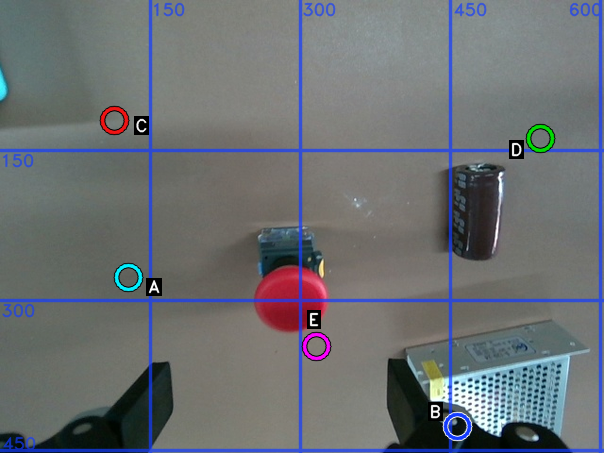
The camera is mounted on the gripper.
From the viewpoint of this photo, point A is 25.6 centimetres away.
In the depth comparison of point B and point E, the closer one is point B.
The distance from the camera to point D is 24.7 centimetres.
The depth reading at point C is 22.0 centimetres.
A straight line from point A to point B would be 22.9 centimetres long.
